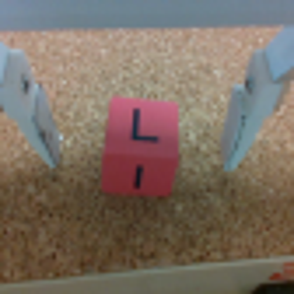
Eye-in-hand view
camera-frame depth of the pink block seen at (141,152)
164 mm.
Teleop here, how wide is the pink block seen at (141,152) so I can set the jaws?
32 mm.
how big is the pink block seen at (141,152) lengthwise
47 mm.
